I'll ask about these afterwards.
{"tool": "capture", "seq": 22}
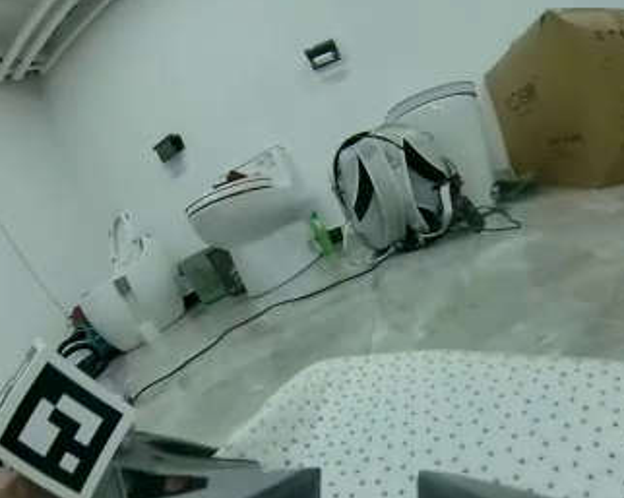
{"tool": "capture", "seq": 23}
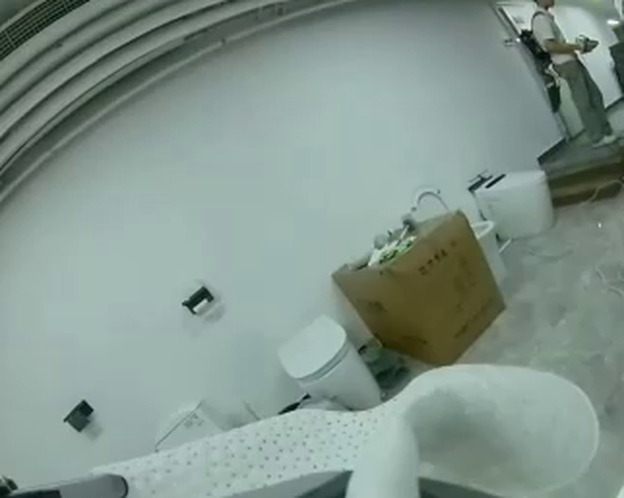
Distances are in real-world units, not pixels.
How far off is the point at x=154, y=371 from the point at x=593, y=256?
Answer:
They're about 283.3 centimetres apart.
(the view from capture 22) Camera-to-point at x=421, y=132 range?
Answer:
I'd say 91.8 centimetres.
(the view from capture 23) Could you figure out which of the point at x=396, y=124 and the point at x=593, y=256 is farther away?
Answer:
Probably the point at x=396, y=124.
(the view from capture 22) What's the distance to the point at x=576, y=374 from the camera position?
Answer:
Looks like 16.7 centimetres.
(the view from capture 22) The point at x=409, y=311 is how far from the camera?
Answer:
Estimated at 45.5 centimetres.
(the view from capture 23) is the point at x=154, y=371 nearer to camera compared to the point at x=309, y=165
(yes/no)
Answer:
yes
